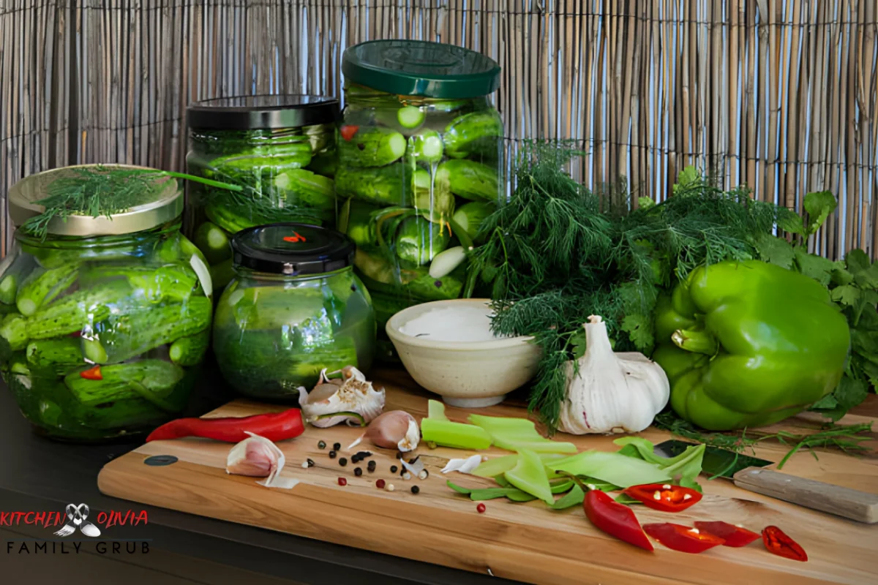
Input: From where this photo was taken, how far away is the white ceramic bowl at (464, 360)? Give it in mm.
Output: 725 mm or so.
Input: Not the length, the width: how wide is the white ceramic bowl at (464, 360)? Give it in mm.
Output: Probably around 83 mm.
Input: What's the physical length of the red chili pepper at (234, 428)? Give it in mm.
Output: Roughly 85 mm at its longest.
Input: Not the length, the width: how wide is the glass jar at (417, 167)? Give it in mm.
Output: My estimate is 99 mm.
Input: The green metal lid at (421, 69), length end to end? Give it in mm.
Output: close to 97 mm
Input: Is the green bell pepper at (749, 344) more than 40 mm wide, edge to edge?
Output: Yes.
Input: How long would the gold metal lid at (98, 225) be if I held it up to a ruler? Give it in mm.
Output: 95 mm end to end.
